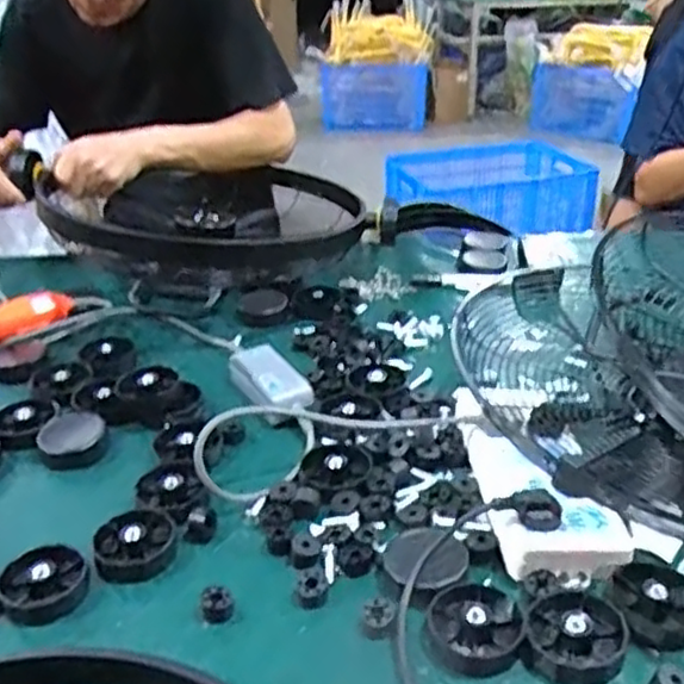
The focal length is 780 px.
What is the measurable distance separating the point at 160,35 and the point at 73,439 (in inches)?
28.83

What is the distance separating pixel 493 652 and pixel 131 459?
392 millimetres

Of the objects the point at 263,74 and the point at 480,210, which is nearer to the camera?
the point at 263,74

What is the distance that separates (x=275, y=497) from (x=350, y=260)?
1.863 feet

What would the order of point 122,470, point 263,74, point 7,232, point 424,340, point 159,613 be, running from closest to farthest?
point 159,613, point 122,470, point 424,340, point 263,74, point 7,232

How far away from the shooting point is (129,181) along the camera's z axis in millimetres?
1114

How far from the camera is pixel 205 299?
986 mm

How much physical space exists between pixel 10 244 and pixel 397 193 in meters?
1.177

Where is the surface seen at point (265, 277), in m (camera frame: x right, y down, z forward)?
(-0.100, -0.084, 1.015)

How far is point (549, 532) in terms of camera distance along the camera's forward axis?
615 millimetres

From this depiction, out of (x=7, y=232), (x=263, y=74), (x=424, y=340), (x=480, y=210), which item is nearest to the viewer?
(x=424, y=340)

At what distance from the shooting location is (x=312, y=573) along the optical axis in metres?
0.620

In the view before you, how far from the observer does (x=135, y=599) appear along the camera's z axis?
2.018ft

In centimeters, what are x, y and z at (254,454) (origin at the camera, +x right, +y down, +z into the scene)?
(-8.7, 11.2, 78.1)

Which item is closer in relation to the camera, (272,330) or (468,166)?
(272,330)

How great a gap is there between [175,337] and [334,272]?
0.253 metres

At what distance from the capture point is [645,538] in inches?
26.21

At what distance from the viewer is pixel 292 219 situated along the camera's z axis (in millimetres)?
1260

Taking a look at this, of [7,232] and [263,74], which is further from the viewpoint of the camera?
[7,232]

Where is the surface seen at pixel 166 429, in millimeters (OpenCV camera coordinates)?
(-177, 88, 794)

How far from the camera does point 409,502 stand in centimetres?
69.1

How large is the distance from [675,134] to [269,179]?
2.526 ft

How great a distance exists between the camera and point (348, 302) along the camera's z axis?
101.0cm
